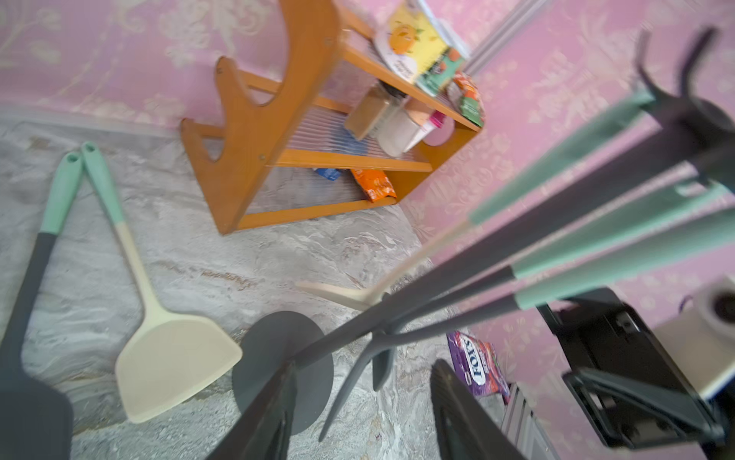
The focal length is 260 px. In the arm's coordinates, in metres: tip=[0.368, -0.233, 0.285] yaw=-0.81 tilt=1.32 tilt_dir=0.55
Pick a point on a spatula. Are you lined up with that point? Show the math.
Spatula: at (180, 352)
Going straight down, the gripper lands at: (187, 450)
Offset right in the picture ~ -0.043 m
Offset up in the picture ~ 0.068 m
Picture right, in the arm's axes = (cos(yaw), sin(yaw)) = (cos(-0.81), sin(-0.81)) = (0.689, -0.724)
Picture up, in the arm's axes = (-sin(yaw), cos(yaw)) = (0.724, 0.689)
Move = offset right * picture right + offset up * picture up = -0.043 * (0.689, -0.724) + 0.068 * (0.724, 0.689) = (0.020, 0.078) m
New position = tip + move = (0.368, -0.233) + (0.020, 0.078) = (0.388, -0.155) m
Length of the move = sqrt(0.020**2 + 0.078**2) = 0.081 m
Lined up (within 0.02 m)? 0.081 >= 0.02, so no
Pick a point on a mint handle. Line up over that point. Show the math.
Mint handle: at (95, 165)
Going straight down, the gripper lands at: (187, 450)
Offset right in the picture ~ -0.212 m
Offset up in the picture ~ 0.239 m
Picture right, in the arm's axes = (cos(yaw), sin(yaw)) = (cos(-0.81), sin(-0.81)) = (0.689, -0.724)
Picture up, in the arm's axes = (-sin(yaw), cos(yaw)) = (0.724, 0.689)
Move = offset right * picture right + offset up * picture up = -0.212 * (0.689, -0.724) + 0.239 * (0.724, 0.689) = (0.027, 0.318) m
New position = tip + move = (0.368, -0.233) + (0.027, 0.318) = (0.395, 0.085) m
Length of the move = sqrt(0.027**2 + 0.318**2) = 0.319 m
Lined up to begin with (within 0.02 m)? 0.319 >= 0.02, so no
